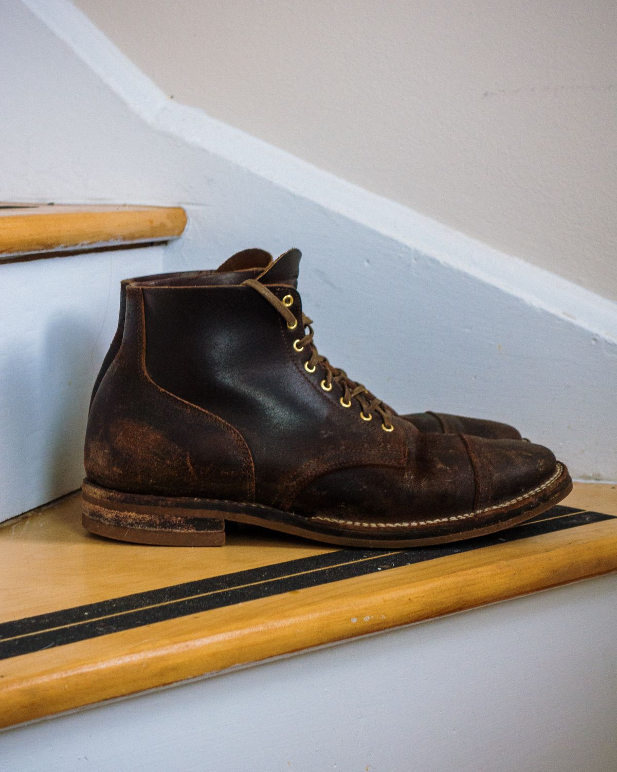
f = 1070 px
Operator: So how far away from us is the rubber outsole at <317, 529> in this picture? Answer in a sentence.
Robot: The camera is 25.7 inches from the rubber outsole at <317, 529>.
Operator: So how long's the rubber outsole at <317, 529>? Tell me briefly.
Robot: About 11.8 inches.
